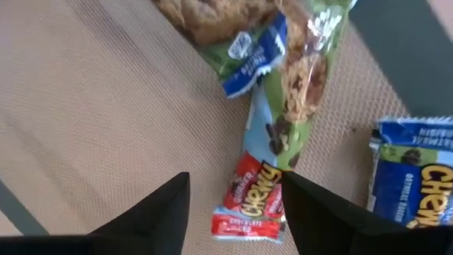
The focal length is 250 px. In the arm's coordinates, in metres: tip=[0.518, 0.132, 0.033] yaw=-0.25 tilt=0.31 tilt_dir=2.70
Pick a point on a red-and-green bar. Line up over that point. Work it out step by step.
Red-and-green bar: at (258, 203)
Going straight down, the gripper lands at: (243, 167)
Gap right in the picture ~ 0.009 m
Gap up in the picture ~ -0.017 m
Picture right, in the arm's axes = (cos(yaw), sin(yaw)) = (cos(-0.25), sin(-0.25)) = (0.969, -0.247)
Picture up, in the arm's axes = (-sin(yaw), cos(yaw)) = (0.247, 0.969)
Move = gap right * picture right + gap up * picture up = 0.009 * (0.969, -0.247) + (-0.017) * (0.247, 0.969) = (0.005, -0.019) m
New position = tip + move = (0.518, 0.132) + (0.005, -0.019) = (0.523, 0.113) m
Length of the move = sqrt(0.005**2 + (-0.019)**2) = 0.01965 m
Lined up before moving (within 0.02 m)? 0.01965 < 0.02, so yes
